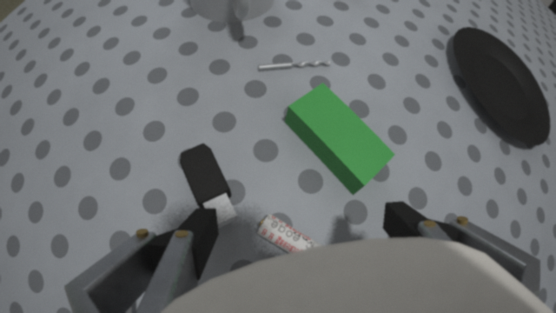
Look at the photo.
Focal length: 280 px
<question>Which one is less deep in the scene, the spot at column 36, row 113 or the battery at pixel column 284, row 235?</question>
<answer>the battery at pixel column 284, row 235</answer>
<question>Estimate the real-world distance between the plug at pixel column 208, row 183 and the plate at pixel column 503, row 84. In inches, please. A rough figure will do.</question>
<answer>approximately 13 in</answer>
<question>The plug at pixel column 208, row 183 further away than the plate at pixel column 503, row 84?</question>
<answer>nope</answer>
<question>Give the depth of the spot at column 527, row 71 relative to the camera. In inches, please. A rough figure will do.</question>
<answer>approximately 10 in</answer>
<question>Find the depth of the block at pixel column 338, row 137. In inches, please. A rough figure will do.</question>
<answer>approximately 7 in</answer>
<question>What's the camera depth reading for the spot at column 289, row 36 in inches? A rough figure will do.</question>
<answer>approximately 9 in</answer>
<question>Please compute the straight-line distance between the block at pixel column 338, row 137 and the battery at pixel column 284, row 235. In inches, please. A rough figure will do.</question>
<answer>approximately 3 in</answer>
